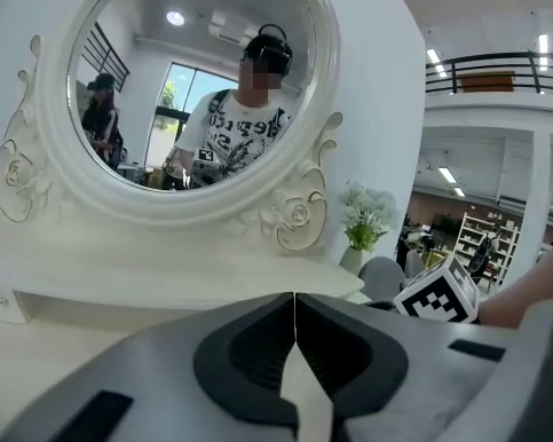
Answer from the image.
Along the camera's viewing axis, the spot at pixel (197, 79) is 22cm out.
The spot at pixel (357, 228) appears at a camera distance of 35cm.
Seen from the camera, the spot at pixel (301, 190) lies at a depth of 33cm.
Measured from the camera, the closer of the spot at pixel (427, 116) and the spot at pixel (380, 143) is the spot at pixel (380, 143).
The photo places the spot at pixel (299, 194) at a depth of 33cm.
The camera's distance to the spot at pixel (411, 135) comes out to 54cm.
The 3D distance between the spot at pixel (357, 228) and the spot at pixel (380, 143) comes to 30cm.
